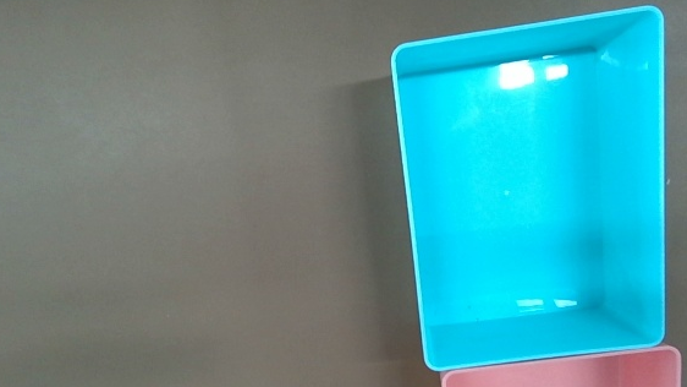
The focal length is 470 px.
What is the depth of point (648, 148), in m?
0.448
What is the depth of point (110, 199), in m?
0.565
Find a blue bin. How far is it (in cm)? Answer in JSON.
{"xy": [532, 123], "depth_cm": 52.6}
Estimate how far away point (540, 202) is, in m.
0.543
